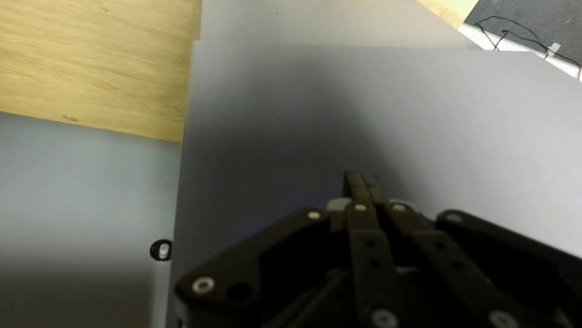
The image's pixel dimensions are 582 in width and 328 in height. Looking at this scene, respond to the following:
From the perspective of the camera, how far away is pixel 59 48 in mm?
634

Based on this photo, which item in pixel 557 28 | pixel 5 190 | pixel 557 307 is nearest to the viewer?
pixel 557 307

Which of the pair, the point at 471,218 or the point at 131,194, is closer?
the point at 471,218

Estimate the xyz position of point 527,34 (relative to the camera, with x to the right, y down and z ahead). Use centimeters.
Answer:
(126.5, -70.7, 180.8)

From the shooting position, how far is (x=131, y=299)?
0.670 metres

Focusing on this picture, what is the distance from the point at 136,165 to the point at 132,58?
293 millimetres

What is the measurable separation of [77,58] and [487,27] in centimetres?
186.3

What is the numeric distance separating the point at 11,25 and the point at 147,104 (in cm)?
25.7

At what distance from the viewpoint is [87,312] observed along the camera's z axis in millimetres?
647

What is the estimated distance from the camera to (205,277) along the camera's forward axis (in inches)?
3.71

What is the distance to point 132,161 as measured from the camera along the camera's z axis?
0.850 meters

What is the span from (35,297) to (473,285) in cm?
83.5

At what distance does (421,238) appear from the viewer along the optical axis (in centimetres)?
10.1

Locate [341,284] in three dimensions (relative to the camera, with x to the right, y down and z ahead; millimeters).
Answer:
(11, 29, 80)

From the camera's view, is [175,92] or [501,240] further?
[175,92]

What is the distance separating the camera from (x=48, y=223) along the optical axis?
754mm

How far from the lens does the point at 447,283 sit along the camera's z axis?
0.081m

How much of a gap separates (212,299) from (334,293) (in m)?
0.033

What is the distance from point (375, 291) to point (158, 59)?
2.340ft

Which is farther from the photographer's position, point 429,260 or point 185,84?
point 185,84

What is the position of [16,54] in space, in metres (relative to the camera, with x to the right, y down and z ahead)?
(-0.521, -0.208, 0.628)

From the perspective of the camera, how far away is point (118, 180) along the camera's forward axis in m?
0.831

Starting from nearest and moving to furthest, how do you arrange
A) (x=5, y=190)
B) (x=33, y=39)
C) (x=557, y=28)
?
(x=33, y=39) → (x=5, y=190) → (x=557, y=28)
